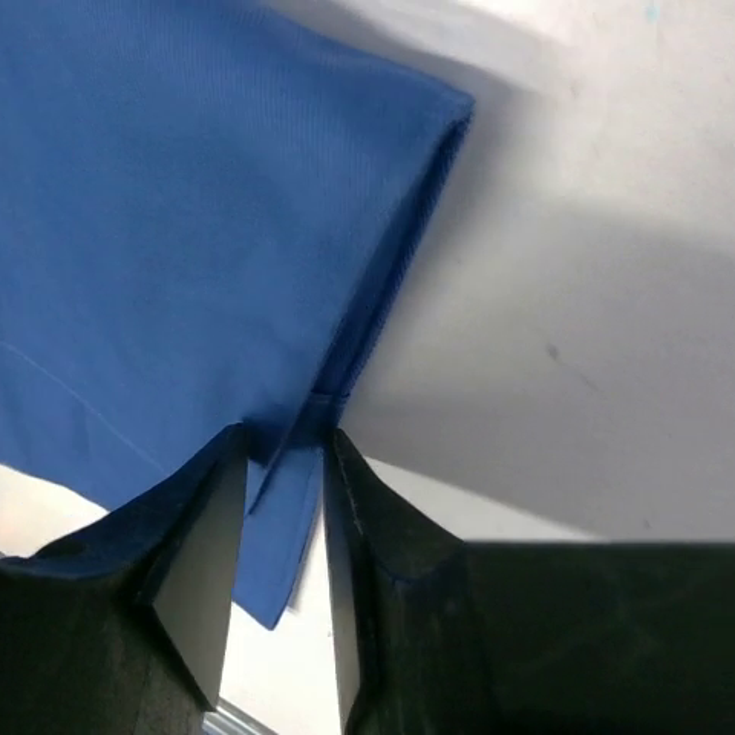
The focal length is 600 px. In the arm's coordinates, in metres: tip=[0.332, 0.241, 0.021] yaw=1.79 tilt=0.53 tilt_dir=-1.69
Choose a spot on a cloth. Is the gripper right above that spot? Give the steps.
Cloth: pixel (150, 210)
Going straight down, the gripper lands at: (282, 439)
Offset right in the image: about -0.030 m
Offset up in the image: about 0.054 m
Image right, in the arm's axes = (cos(yaw), sin(yaw)) = (cos(1.79), sin(1.79)) = (-0.217, 0.976)
Image up, in the arm's axes = (-sin(yaw), cos(yaw)) = (-0.976, -0.217)
Move = offset right * image right + offset up * image up = -0.030 * (-0.217, 0.976) + 0.054 * (-0.976, -0.217) = (-0.046, -0.041) m
New position = tip + move = (0.332, 0.241) + (-0.046, -0.041) = (0.286, 0.200) m
Length of the move = sqrt((-0.046)^2 + (-0.041)^2) = 0.062 m
Lined up (within 0.02 m)? 0.062 >= 0.02, so no
